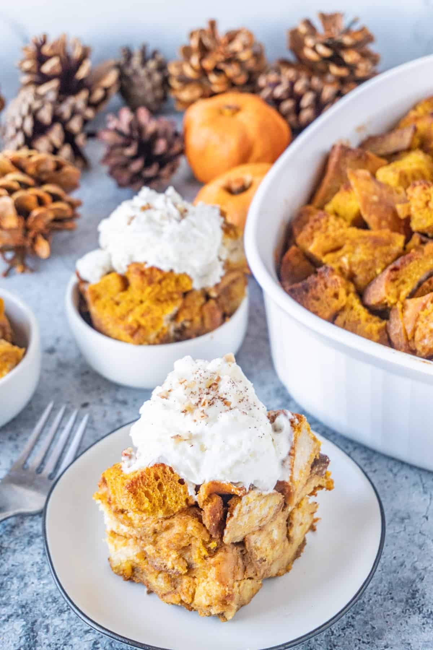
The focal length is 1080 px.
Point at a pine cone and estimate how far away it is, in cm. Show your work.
Location: (215, 64)
Edge pixels: (169, 84), (261, 45)
Size in the image = sqrt((261 - 169)**2 + (84 - 45)**2) = 100 px
Physical size ~ 6.9 cm
Distance = focal length * physical size / size in the image = 1080 * 6.9 / 100 = 74.5 cm
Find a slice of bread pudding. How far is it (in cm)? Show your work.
Location: (210, 492)
Edge pixels: (179, 603), (243, 375)
Size in the image = sqrt((243 - 179)**2 + (603 - 375)**2) = 237 px
Physical size ~ 9.4 cm
Distance = focal length * physical size / size in the image = 1080 * 9.4 / 237 = 42.8 cm
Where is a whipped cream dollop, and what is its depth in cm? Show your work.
Location: (212, 428)
Edge pixels: (142, 406), (289, 451)
Size in the image = sqrt((289 - 142)**2 + (451 - 406)**2) = 154 px
Physical size ~ 6.1 cm
Distance = focal length * physical size / size in the image = 1080 * 6.1 / 154 = 42.8 cm
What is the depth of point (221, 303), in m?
0.55
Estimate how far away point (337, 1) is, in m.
0.77
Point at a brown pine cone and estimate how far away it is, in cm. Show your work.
Location: (69, 70)
Edge pixels: (23, 52), (117, 88)
Size in the image = sqrt((117 - 23)**2 + (88 - 52)**2) = 101 px
Physical size ~ 7.0 cm
Distance = focal length * physical size / size in the image = 1080 * 7.0 / 101 = 74.9 cm
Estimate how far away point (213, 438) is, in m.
0.42
